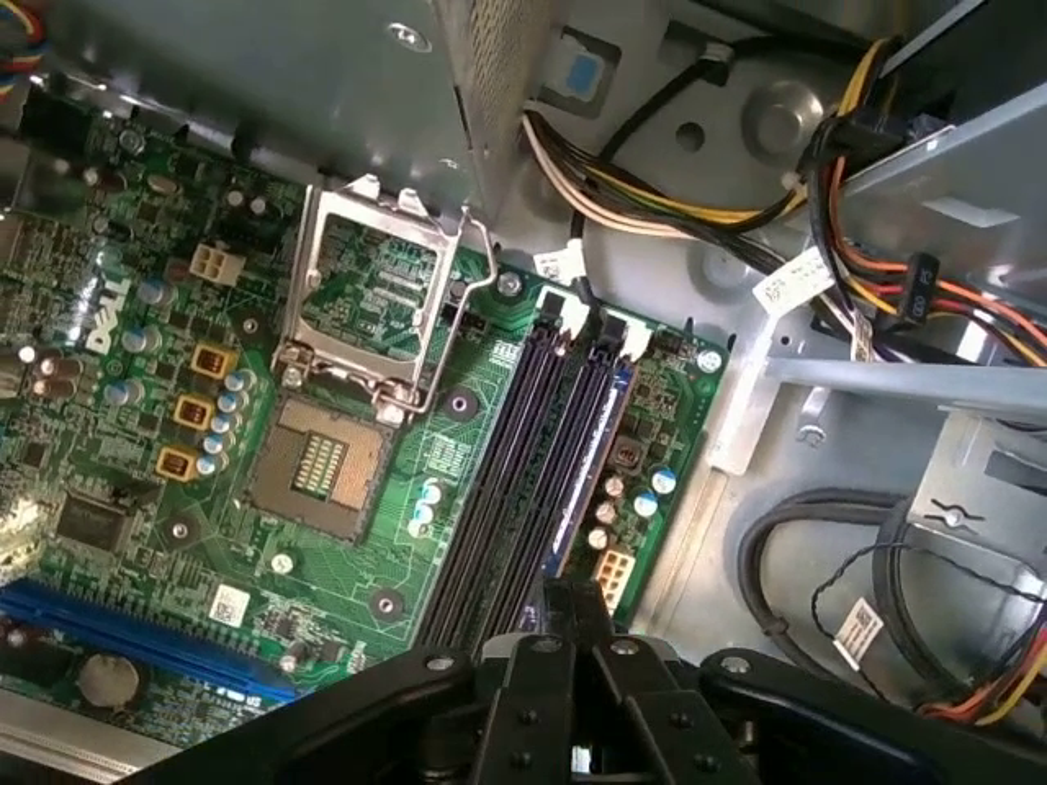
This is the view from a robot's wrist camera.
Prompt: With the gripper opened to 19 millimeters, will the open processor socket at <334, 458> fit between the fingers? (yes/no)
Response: No

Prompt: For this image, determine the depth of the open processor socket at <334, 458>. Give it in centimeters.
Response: Approx. 22 centimeters

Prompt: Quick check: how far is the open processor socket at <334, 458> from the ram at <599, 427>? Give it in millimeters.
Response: Approx. 91 millimeters

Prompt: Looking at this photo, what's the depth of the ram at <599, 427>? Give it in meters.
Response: Approx. 0.20 meters

